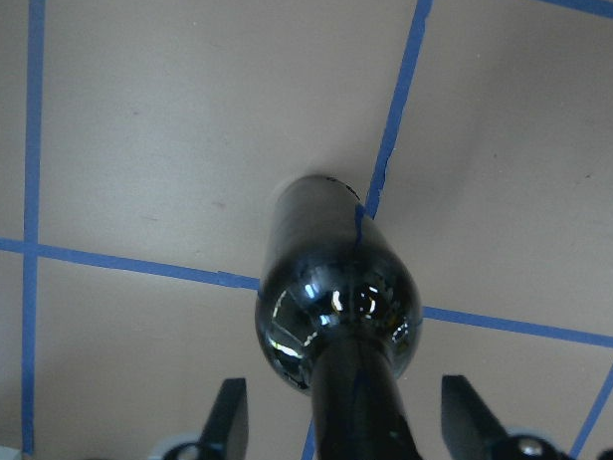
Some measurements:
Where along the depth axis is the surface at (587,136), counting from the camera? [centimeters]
Maybe 32.6 centimeters.
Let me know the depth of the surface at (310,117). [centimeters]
Somewhere near 31.7 centimeters.
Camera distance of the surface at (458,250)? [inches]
Roughly 13.8 inches.
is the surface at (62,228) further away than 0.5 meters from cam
No
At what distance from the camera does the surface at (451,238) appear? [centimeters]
It's roughly 34.9 centimeters from the lens.
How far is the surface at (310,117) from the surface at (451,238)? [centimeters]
Roughly 14.0 centimeters in a straight line.
